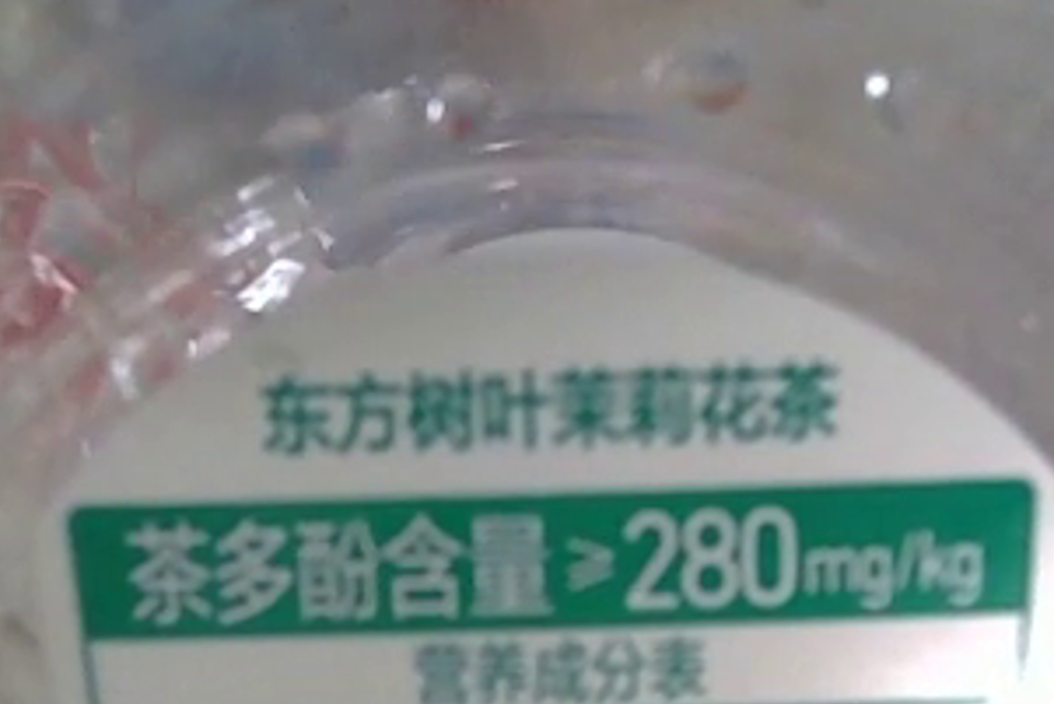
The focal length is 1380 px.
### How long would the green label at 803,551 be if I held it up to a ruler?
around 3.4cm

